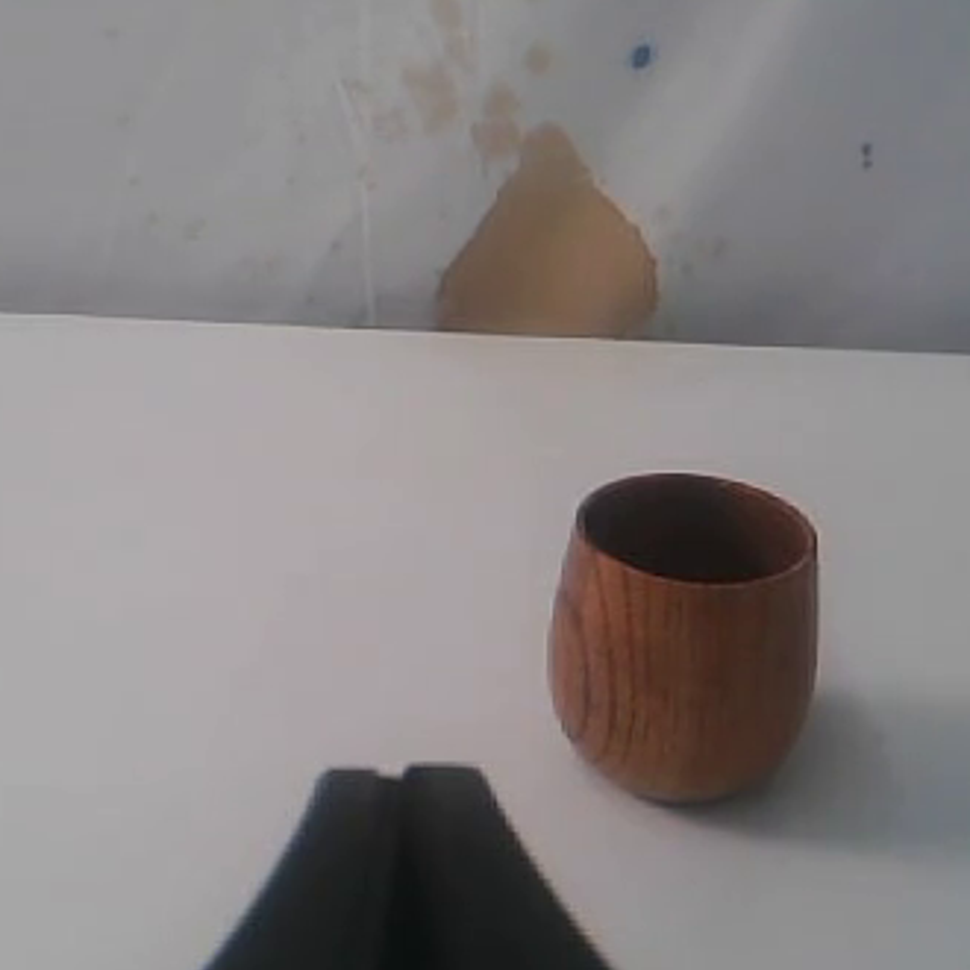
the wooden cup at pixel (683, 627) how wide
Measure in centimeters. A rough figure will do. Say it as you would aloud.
Seven centimetres.
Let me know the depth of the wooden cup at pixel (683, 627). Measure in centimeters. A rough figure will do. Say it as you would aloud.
Thirty-eight centimetres.
